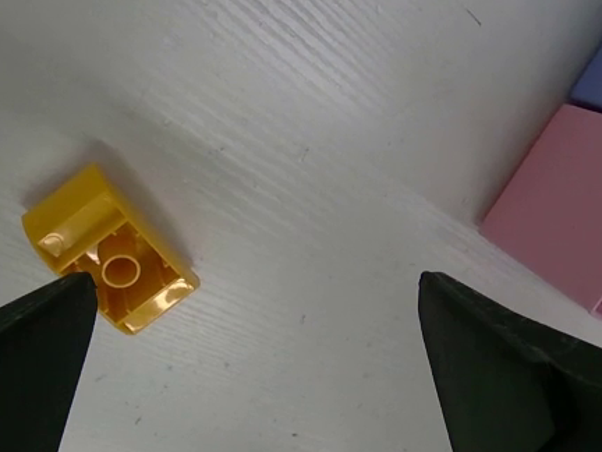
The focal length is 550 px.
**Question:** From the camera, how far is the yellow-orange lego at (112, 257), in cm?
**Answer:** I'd say 18.3 centimetres.

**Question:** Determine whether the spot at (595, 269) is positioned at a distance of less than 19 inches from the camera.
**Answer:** Yes

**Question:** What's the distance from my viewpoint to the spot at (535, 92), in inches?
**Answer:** 9.8 inches.

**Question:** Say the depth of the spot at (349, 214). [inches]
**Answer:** It's roughly 9.4 inches from the lens.

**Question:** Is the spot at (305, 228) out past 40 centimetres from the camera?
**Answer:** No

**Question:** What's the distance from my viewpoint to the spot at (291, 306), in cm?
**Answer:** Roughly 24.9 centimetres from the viewpoint.

